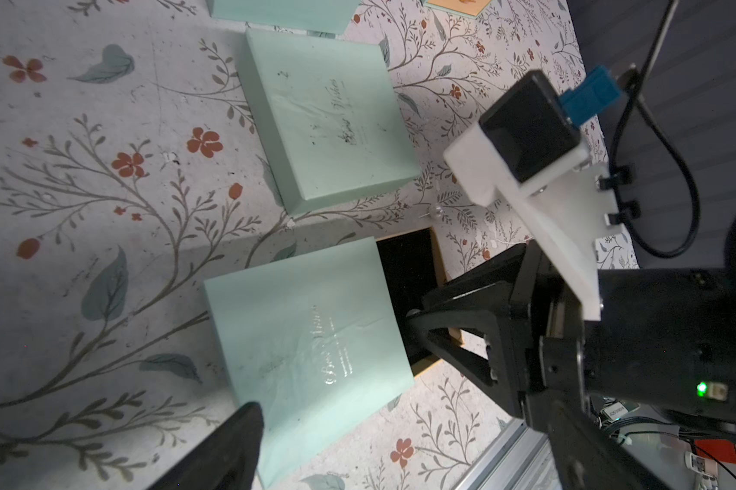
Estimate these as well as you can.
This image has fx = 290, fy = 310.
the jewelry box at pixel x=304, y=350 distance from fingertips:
6.7 cm
